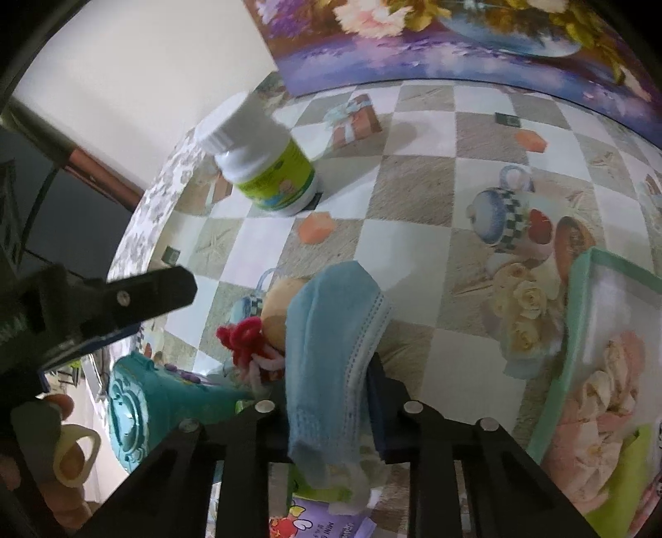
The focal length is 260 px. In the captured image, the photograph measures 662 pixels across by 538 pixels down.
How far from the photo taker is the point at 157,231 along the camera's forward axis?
0.325m

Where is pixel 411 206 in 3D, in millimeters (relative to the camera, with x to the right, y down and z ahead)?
(54, -60, 166)

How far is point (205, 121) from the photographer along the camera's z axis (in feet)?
0.441

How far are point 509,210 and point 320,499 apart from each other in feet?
0.695

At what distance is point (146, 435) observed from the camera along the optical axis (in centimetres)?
8.5

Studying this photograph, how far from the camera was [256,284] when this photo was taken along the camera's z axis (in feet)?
0.654

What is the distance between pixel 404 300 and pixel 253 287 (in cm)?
11.9

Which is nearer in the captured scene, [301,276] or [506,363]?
[506,363]

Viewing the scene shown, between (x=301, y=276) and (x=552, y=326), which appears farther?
(x=301, y=276)

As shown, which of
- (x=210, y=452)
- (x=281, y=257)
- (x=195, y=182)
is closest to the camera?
(x=210, y=452)

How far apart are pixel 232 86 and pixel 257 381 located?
0.557 metres

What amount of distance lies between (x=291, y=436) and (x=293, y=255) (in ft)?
0.471

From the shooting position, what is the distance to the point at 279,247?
20.2cm

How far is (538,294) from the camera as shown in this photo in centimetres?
11.5

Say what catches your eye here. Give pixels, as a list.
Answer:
- purple packet [327, 522]
- mint-rimmed box [579, 331]

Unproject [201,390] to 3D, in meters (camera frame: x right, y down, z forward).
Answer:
(-0.079, 0.058, 0.127)

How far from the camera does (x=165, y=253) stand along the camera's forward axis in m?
0.251

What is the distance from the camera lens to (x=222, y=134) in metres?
0.123
